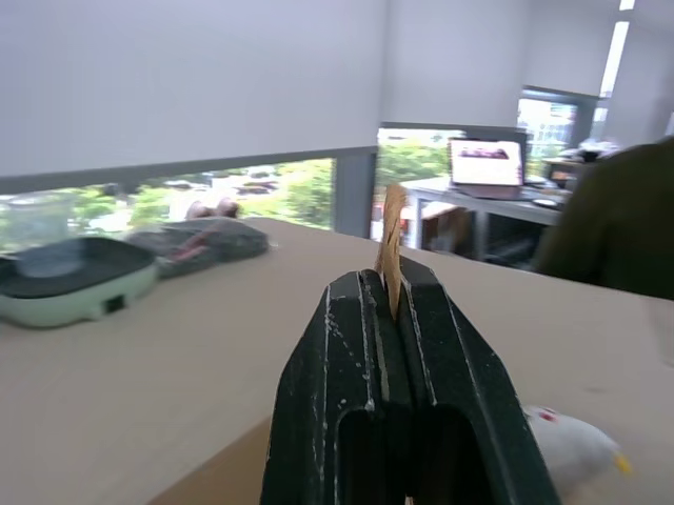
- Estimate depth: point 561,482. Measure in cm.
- approx. 24.9 cm
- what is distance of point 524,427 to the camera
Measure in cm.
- approx. 5.6 cm
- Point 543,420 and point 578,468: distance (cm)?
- approx. 3.2 cm
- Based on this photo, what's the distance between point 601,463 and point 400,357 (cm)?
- approx. 25.9 cm
